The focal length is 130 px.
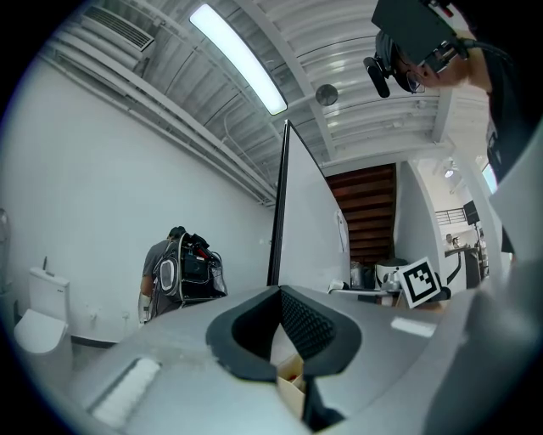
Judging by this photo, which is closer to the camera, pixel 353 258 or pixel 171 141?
pixel 171 141

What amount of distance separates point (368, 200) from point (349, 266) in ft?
4.91

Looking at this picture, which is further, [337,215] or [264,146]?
[264,146]

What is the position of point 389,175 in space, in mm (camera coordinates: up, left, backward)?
(700, -1794, -1545)

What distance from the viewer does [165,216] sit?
1177 millimetres

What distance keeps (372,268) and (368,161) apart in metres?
1.89

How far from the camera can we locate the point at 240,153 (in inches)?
73.49

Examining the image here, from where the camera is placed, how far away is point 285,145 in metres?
0.35

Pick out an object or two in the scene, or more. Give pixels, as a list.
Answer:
- small tray (292, 372)

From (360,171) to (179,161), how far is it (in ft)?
8.55

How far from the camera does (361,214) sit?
208.5 cm

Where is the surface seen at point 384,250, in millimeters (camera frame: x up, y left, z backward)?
(-664, -2441, -2274)

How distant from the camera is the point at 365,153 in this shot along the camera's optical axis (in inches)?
55.23

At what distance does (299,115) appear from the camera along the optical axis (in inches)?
49.65

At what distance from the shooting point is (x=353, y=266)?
1.89 meters

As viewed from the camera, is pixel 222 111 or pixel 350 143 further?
pixel 350 143

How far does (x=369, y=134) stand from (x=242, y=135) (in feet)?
5.71

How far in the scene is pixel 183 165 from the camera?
1.41 metres
